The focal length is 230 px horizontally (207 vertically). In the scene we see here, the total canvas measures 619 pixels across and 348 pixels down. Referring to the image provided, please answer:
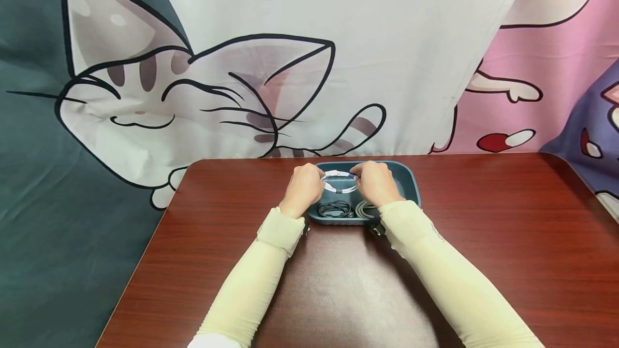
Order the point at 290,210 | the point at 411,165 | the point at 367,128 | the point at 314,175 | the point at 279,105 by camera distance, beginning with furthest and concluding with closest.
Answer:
the point at 411,165, the point at 367,128, the point at 279,105, the point at 314,175, the point at 290,210

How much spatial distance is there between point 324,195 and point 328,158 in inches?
5.42

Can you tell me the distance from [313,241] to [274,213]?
0.548 feet

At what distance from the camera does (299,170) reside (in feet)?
1.385

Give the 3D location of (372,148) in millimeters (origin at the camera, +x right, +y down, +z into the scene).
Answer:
(165, -77, 607)

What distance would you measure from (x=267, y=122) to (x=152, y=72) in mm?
230

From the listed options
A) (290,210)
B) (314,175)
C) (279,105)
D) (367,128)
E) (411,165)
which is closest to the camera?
(290,210)

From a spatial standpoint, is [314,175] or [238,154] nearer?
[314,175]

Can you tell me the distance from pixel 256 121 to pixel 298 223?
11.73 inches

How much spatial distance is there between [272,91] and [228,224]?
13.99 inches

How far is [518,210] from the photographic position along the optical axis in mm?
490

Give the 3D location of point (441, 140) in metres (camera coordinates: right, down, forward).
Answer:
(0.327, -0.095, 0.565)

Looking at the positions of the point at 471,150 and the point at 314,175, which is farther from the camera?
the point at 471,150

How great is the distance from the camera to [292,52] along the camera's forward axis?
0.384 m

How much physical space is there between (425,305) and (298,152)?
46.6cm

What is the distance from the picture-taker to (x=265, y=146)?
609 mm

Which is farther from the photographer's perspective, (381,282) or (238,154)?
(238,154)

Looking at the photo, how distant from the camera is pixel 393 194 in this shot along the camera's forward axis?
374 mm

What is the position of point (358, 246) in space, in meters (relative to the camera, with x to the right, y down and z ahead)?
(0.101, 0.169, 0.478)

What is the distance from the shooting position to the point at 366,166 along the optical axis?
16.23 inches

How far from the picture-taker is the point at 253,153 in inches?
25.25

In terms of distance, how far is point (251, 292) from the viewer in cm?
31.6

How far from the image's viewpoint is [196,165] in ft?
2.222
